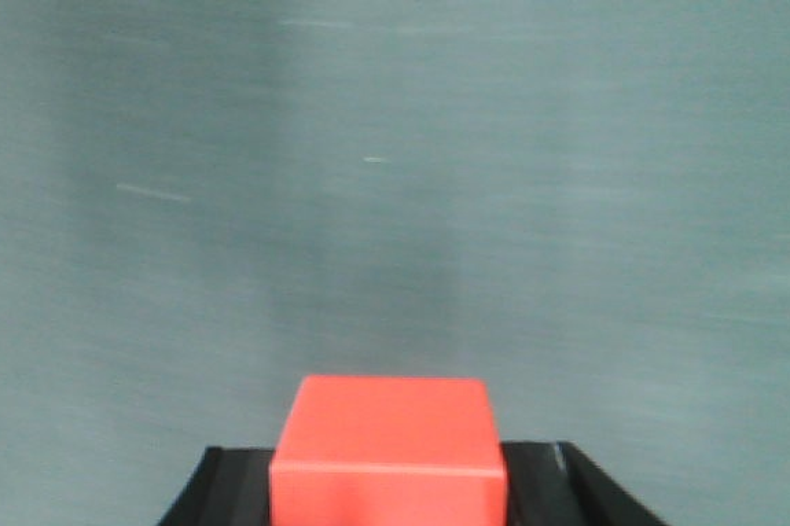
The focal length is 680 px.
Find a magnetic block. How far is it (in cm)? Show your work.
Position in the image: (388, 467)
Opposite edges: (272, 517), (504, 517)
Apparent size = 504 - 272 = 232 px
Physical size: about 3.3 cm
Distance = focal length * physical size / apparent size = 680 * 3.3 / 232 = 9.7 cm
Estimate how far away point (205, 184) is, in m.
0.165
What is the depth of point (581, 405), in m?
0.172
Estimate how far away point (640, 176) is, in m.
0.163
